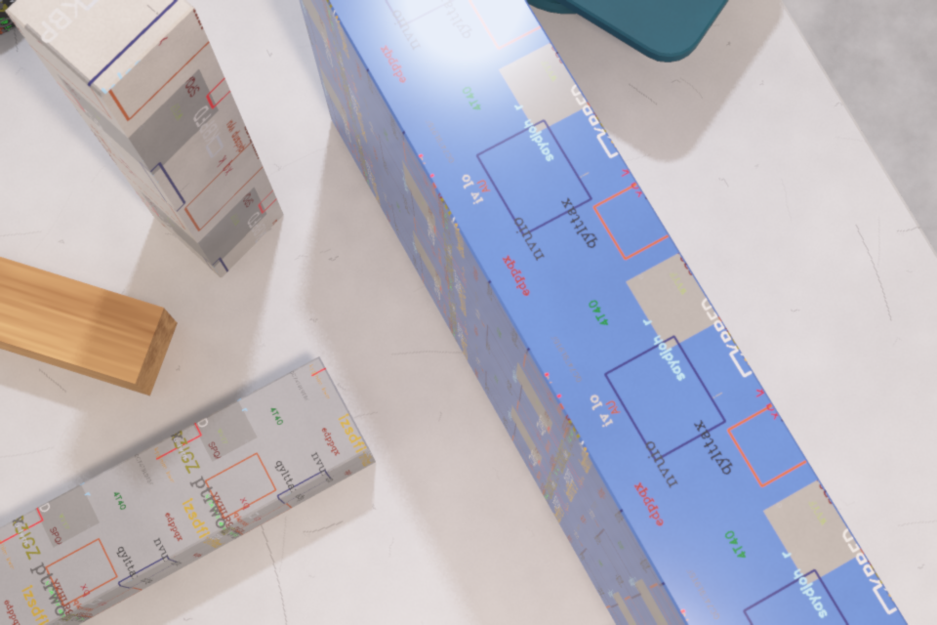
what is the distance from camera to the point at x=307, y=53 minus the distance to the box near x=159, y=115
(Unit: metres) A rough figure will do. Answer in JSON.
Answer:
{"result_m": 0.19}
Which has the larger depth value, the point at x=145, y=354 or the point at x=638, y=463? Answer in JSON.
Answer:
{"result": "point at x=145, y=354"}
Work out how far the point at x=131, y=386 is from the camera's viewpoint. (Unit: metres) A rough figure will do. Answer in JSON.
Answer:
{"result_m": 0.61}
